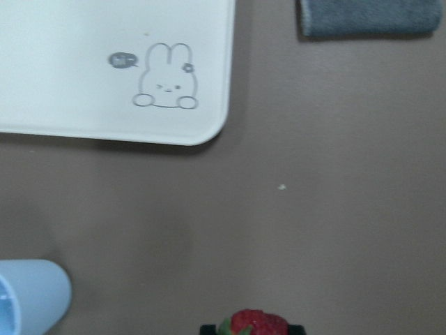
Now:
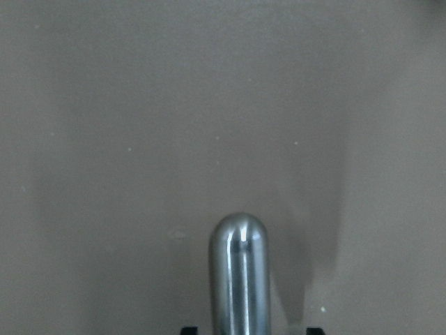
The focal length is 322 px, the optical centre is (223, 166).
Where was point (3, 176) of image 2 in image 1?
[429, 194]
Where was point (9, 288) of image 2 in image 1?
[426, 260]
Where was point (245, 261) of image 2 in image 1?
out of view
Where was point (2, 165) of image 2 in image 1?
[429, 189]
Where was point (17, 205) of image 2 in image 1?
[435, 211]
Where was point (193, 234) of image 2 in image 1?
out of view
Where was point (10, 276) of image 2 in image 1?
[428, 252]
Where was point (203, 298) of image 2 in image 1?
out of view
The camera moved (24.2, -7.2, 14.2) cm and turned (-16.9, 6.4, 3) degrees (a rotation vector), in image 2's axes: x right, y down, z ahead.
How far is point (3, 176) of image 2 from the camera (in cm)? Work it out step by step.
Same point in image 1: (429, 194)
Lens distortion: small
With the camera's turn undone = (429, 194) rotated by (16.9, -6.4, -3) degrees = (384, 90)
Disparity in x = 384 - 3 = 381 px
Pixels from centre = 384 - 223 = 161 px
Depth = (focal length * move right - pixels from centre * move ahead) / disparity = (322 * 24.2 - 161 * 14.2) / 381 = (7792.4 - 2286.2) / 381 = 5506.2 / 381 = 14.5 cm
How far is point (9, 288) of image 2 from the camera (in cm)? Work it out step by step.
Same point in image 1: (426, 260)
Lens distortion: small
With the camera's turn undone = (426, 260) rotated by (16.9, -6.4, -3) degrees = (375, 151)
Disparity in x = 375 - 9 = 366 px
Pixels from centre = 375 - 223 = 152 px
Depth = (focal length * move right - pixels from centre * move ahead) / disparity = (322 * 24.2 - 152 * 14.2) / 366 = (7792.4 - 2158.4) / 366 = 5634 / 366 = 15.4 cm
